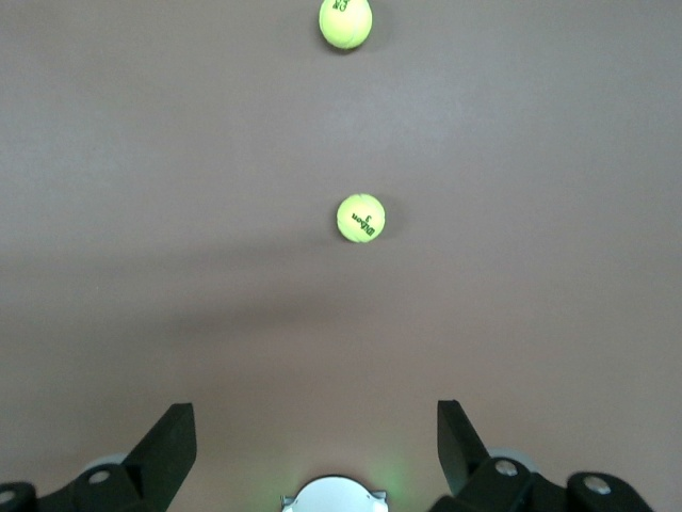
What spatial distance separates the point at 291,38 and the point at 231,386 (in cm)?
54.4

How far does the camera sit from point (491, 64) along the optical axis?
57.4 cm

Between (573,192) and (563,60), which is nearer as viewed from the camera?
(563,60)

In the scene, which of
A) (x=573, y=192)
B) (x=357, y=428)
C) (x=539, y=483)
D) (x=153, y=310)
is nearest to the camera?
(x=539, y=483)

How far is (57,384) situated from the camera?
687 mm

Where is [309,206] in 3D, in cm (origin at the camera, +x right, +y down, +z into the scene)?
(-5.1, -7.7, 62.0)

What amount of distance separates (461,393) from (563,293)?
8.99 inches

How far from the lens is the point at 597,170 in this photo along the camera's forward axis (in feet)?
1.98

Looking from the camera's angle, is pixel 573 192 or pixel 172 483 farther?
pixel 573 192

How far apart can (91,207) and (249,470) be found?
51.2cm

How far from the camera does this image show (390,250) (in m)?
0.63

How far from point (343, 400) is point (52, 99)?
0.64 m

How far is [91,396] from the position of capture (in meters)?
0.69

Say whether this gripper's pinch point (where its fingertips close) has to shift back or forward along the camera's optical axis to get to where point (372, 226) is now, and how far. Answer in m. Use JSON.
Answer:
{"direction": "forward", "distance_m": 0.406}

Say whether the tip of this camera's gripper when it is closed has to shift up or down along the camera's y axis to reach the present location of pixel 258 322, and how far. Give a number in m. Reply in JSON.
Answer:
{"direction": "down", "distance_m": 0.044}

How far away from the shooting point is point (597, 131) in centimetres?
59.2

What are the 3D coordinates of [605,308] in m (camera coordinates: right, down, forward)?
(0.418, 0.081, 0.651)

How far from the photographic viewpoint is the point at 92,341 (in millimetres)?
670

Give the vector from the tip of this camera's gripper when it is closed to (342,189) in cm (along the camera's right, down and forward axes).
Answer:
(1.0, -16.1, 45.0)

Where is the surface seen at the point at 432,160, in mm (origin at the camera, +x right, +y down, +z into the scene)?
(130, -142, 604)

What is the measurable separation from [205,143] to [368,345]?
398 mm

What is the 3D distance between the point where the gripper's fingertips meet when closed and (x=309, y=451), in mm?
616

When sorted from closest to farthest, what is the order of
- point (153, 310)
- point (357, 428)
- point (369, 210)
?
point (369, 210), point (153, 310), point (357, 428)

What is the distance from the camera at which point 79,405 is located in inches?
27.39

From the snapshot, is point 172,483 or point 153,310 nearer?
point 172,483

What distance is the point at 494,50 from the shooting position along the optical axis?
0.57 m

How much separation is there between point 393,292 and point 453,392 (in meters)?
0.20
